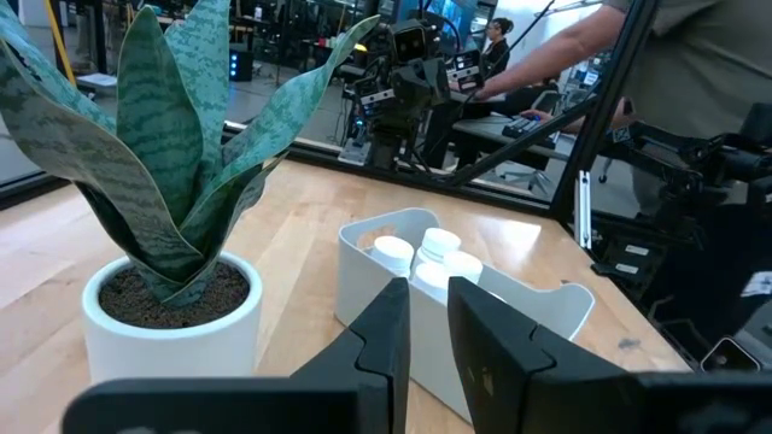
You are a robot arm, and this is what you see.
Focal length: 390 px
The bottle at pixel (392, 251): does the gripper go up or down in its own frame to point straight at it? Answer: down
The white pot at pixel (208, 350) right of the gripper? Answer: no
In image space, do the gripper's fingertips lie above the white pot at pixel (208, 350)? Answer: yes
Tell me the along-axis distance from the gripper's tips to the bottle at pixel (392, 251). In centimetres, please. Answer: approximately 22 cm
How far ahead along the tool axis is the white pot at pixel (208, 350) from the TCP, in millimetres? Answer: approximately 80 mm
